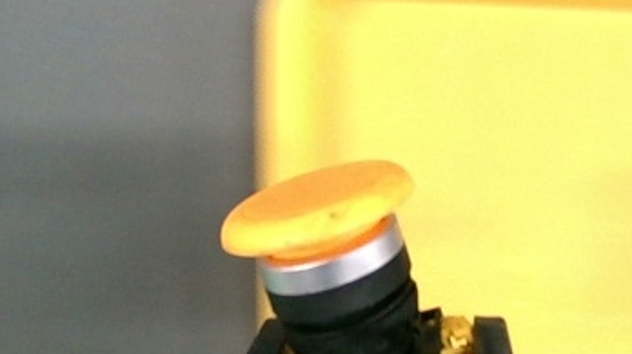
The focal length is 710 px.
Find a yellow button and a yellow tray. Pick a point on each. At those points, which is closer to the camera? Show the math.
Yellow button: at (311, 215), depth: about 13.4 cm
Yellow tray: at (585, 117), depth: about 37.9 cm
Compare the depths: 13.4 < 37.9
Closer to the camera: yellow button
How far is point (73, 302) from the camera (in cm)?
38.9
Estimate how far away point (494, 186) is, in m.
0.384
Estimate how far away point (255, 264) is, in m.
0.389
